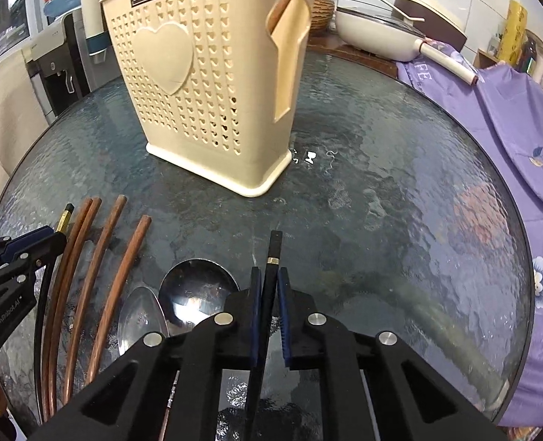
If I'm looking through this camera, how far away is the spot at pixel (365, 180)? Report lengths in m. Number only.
0.18
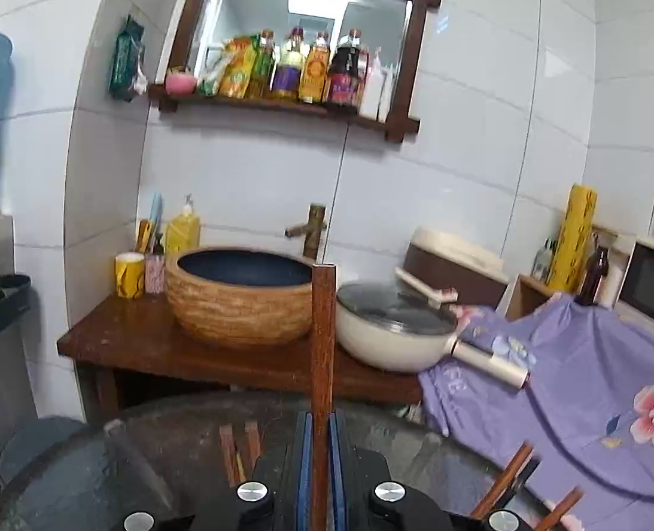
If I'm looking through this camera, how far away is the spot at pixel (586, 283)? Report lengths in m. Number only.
0.87
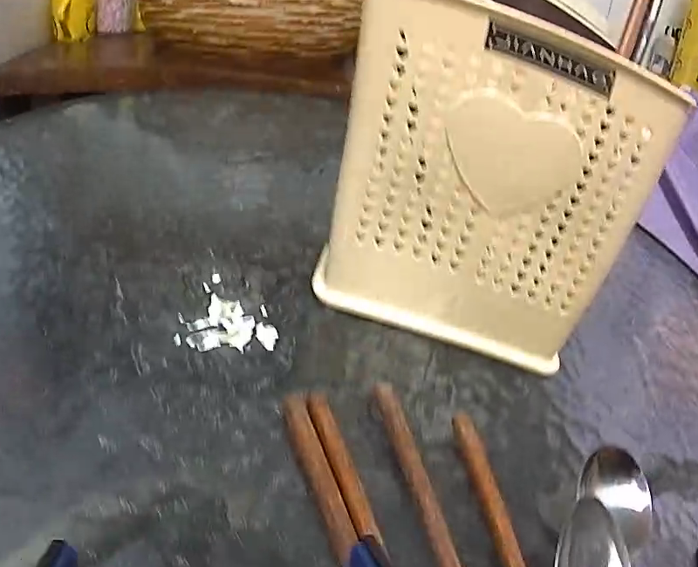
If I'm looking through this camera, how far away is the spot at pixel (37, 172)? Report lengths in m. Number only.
0.33
